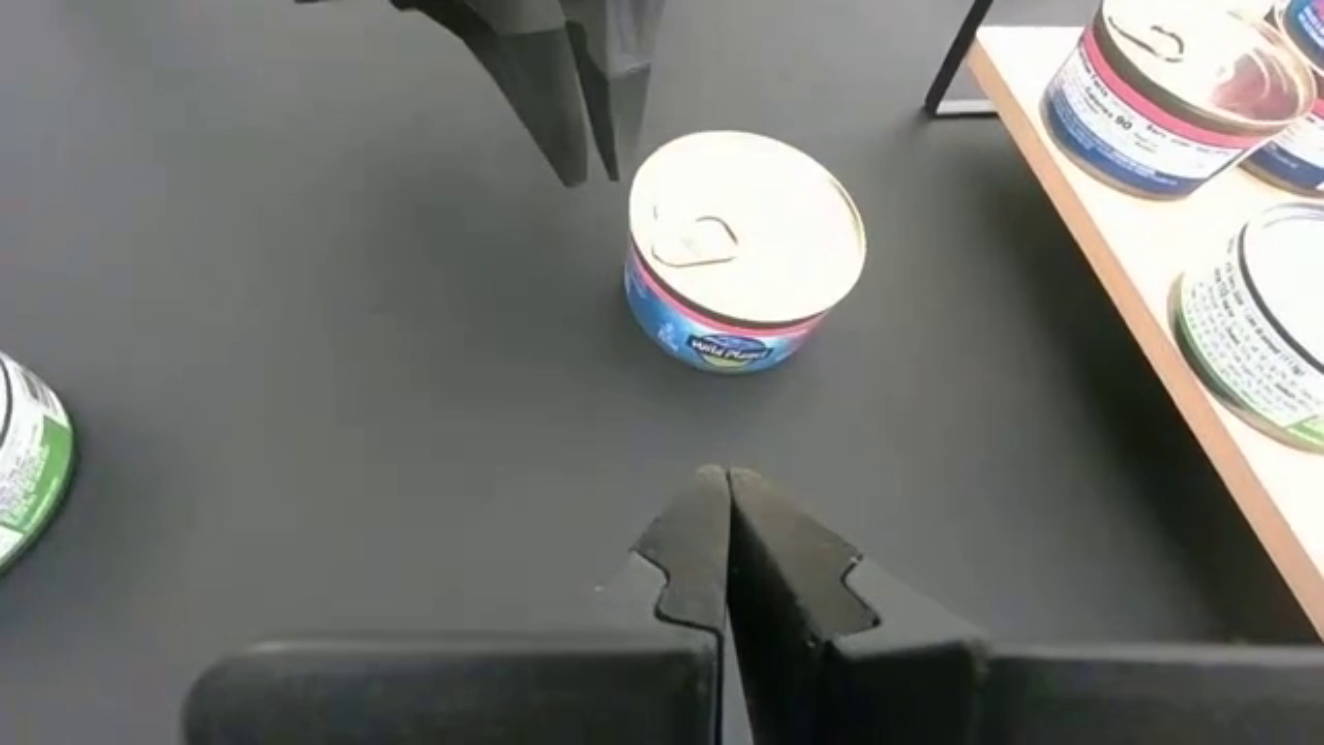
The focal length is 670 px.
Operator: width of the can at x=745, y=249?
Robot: 82 mm.
